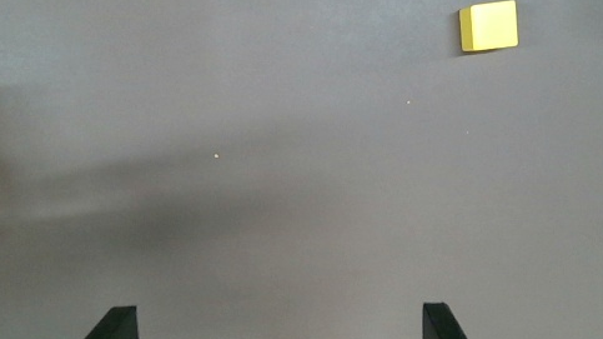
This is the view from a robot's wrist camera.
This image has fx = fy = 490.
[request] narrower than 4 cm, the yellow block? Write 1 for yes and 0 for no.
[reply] 0
